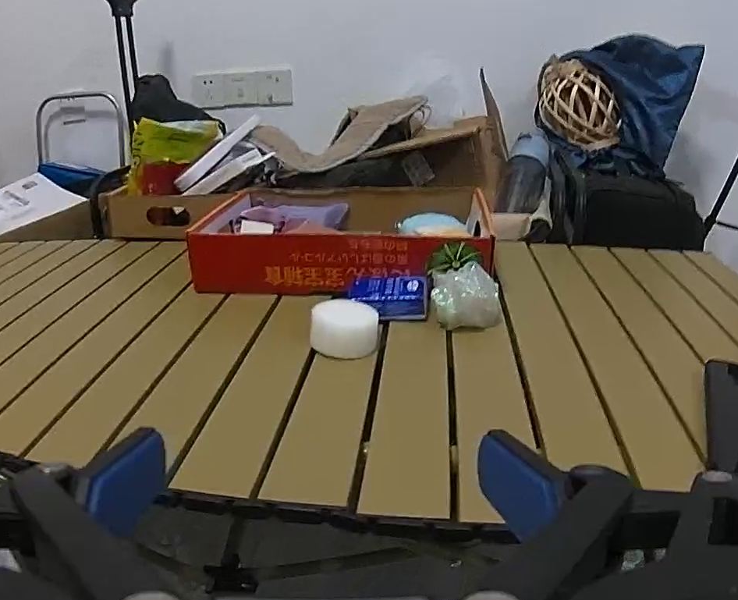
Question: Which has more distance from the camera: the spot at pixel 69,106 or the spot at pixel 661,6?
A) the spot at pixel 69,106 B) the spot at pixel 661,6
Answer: A)

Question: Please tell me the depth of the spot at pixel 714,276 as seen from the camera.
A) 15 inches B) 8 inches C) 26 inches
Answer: C)

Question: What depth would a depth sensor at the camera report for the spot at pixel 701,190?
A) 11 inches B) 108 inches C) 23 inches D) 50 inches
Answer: D)

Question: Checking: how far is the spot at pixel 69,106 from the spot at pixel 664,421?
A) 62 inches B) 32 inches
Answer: A)

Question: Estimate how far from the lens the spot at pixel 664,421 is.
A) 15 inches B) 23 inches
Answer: A)

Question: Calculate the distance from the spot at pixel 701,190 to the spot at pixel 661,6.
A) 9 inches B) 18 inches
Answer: B)

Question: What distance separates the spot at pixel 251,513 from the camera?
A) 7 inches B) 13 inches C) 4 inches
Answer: B)

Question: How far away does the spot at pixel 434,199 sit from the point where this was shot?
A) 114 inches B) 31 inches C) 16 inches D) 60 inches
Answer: B)

